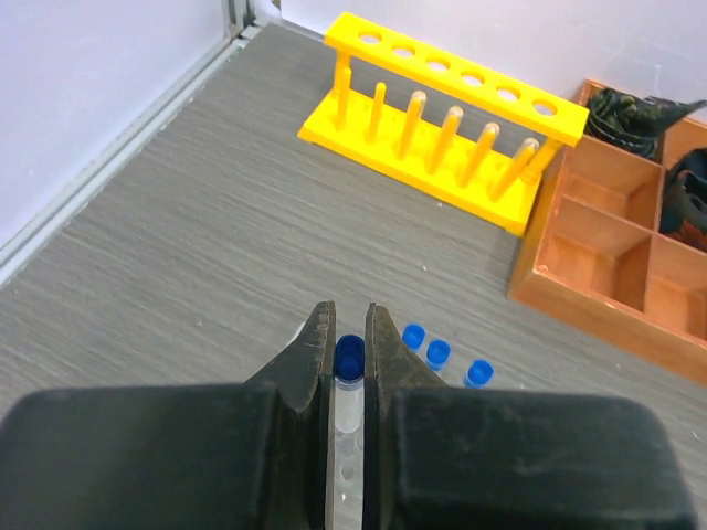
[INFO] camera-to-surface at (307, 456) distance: 5.4 cm
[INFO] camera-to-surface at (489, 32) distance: 45.1 cm
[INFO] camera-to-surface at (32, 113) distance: 34.5 cm
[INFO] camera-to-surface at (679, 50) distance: 39.4 cm
